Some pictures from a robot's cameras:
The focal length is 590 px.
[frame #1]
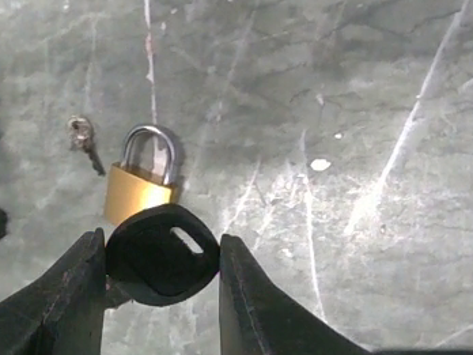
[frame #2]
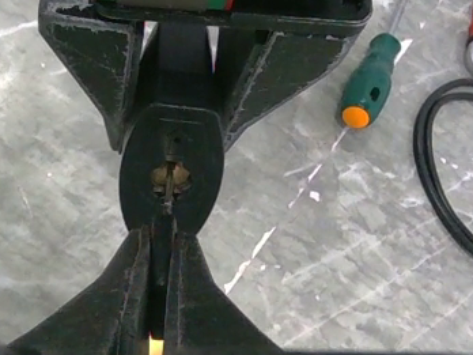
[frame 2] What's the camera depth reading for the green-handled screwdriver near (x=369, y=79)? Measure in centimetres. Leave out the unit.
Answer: 37.7
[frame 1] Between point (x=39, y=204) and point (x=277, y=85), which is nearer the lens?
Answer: point (x=277, y=85)
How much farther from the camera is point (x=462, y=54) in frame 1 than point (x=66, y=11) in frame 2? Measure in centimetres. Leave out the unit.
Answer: 10.0
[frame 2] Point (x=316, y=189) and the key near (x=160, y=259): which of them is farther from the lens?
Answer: point (x=316, y=189)
